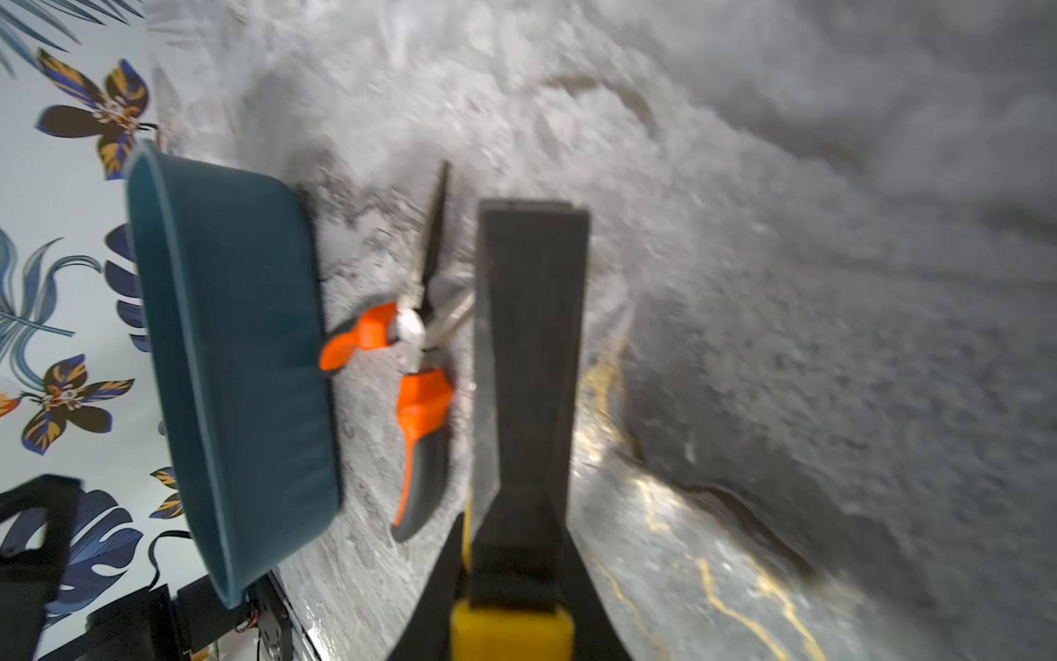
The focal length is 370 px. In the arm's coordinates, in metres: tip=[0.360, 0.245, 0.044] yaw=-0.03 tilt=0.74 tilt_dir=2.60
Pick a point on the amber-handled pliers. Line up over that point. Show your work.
Amber-handled pliers: pixel (409, 322)
Where the gripper would land: (578, 479)
Gap right in the image ≈ -0.066 m
Gap up in the image ≈ 0.045 m
Image right, in the arm's axes = (cos(yaw), sin(yaw)) = (cos(-0.03), sin(-0.03)) = (1.000, -0.030)
Image up, in the arm's axes = (-sin(yaw), cos(yaw)) = (0.030, 1.000)
Move = gap right * image right + gap up * image up = -0.066 * (1.000, -0.030) + 0.045 * (0.030, 1.000) = (-0.065, 0.047) m
Goal = tip + move = (0.360, 0.245) + (-0.065, 0.047) = (0.295, 0.292) m
Distance to move = sqrt((-0.065)^2 + 0.047^2) = 0.080 m
Lined up already (within 0.02 m)? 0.080 >= 0.02, so no
